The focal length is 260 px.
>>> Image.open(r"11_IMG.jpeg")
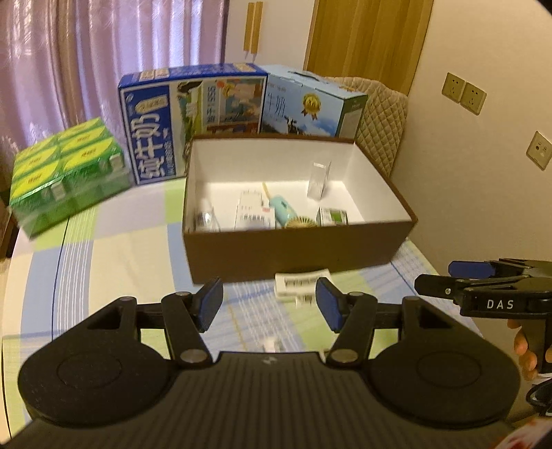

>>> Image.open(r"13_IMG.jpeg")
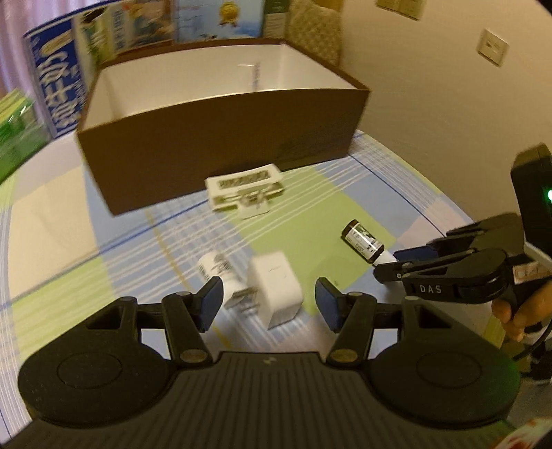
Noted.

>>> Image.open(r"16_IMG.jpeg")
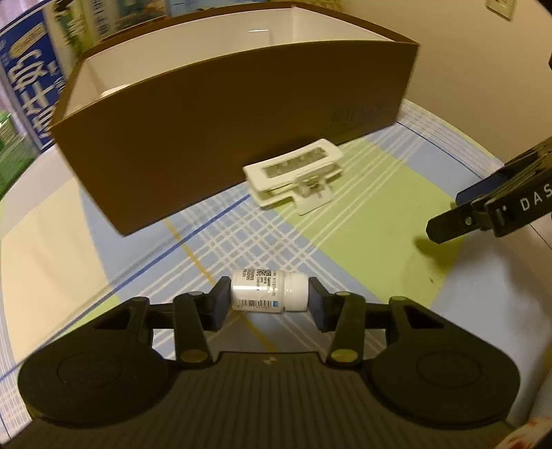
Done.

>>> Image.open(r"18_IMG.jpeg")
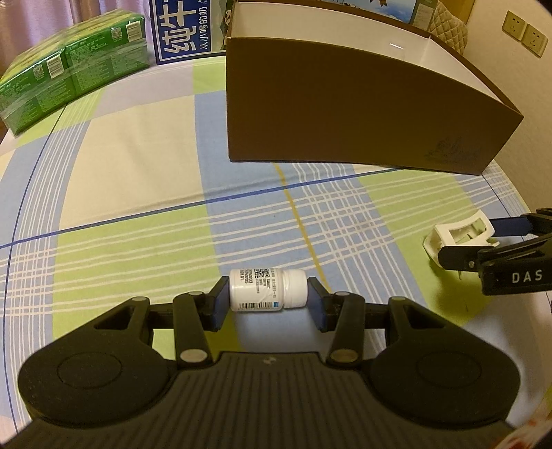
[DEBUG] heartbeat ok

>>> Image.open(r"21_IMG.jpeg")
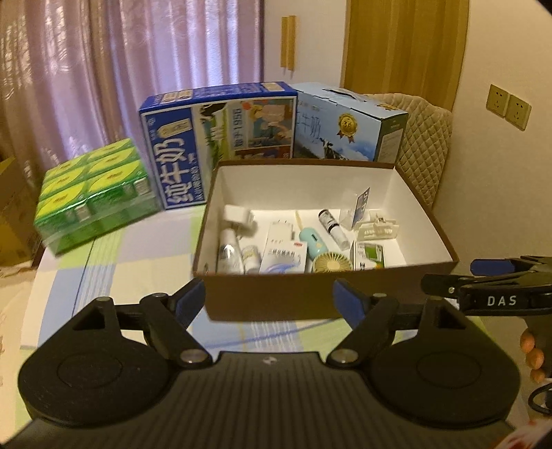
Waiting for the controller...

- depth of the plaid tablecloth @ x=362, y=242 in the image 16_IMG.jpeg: 18.0 centimetres
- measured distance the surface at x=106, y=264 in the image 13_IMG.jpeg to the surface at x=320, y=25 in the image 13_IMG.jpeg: 80.3 centimetres
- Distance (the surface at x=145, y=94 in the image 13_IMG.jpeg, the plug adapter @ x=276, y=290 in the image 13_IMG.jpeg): 37.9 centimetres
